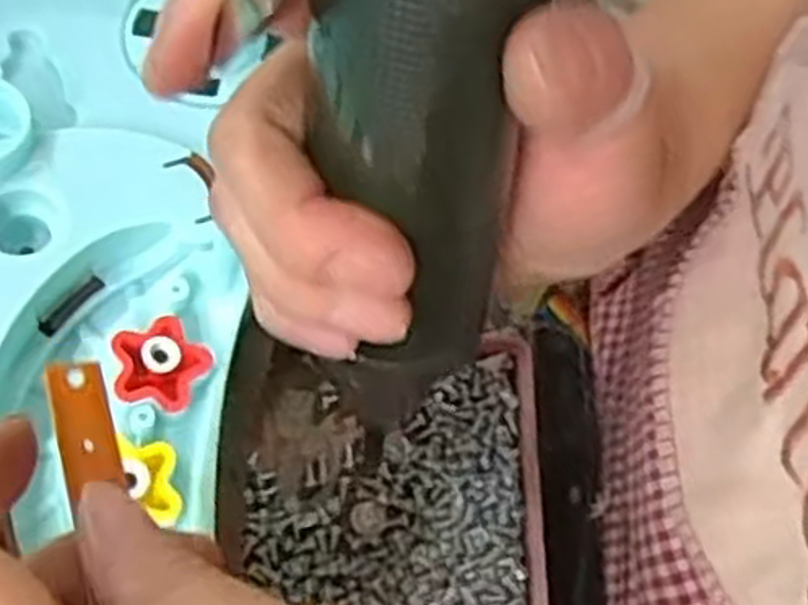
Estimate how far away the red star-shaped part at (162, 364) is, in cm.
28.8
